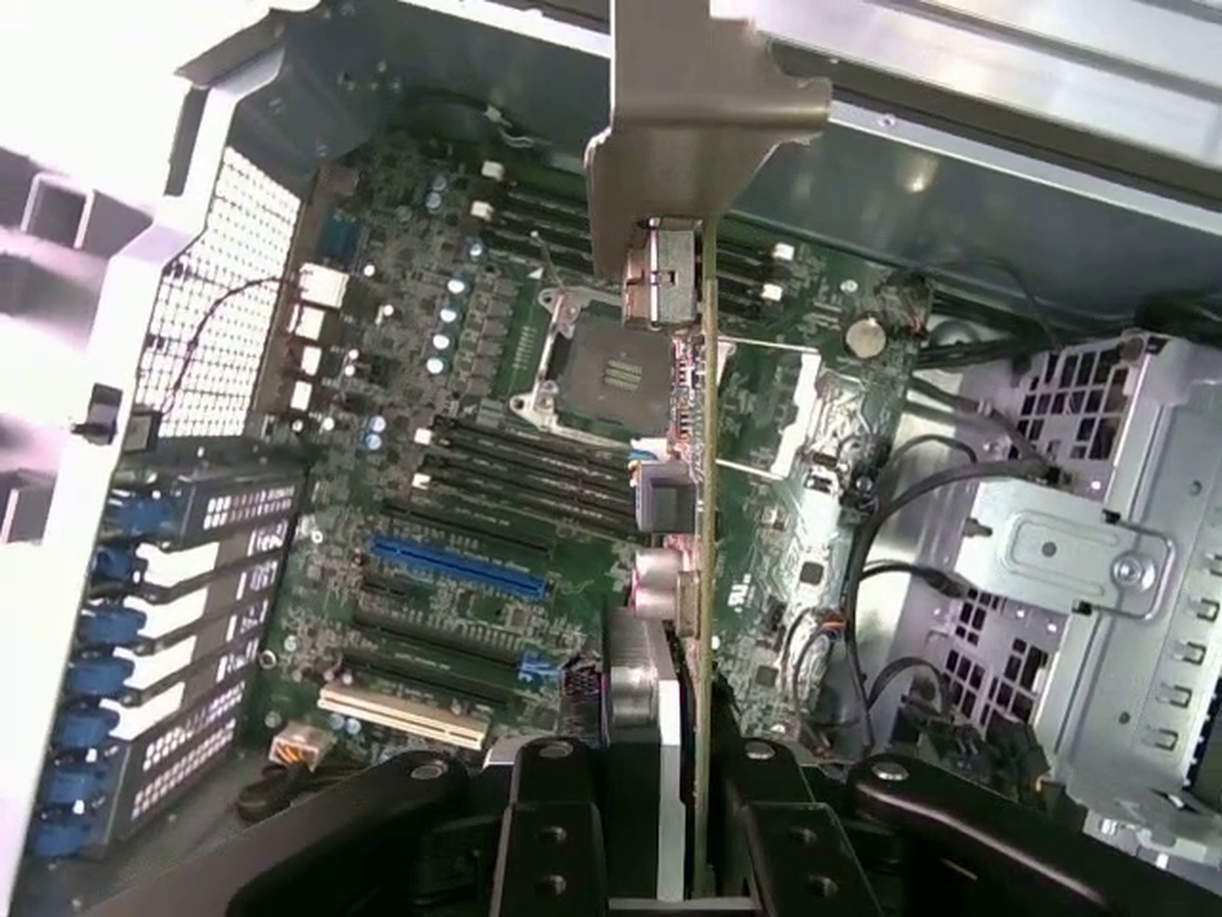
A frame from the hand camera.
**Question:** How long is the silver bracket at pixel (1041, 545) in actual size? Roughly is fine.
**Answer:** It measures roughly 3 inches.

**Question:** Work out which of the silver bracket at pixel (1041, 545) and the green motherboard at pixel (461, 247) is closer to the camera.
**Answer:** Should be the silver bracket.

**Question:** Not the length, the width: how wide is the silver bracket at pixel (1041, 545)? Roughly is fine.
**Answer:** It's about 2 inches across.

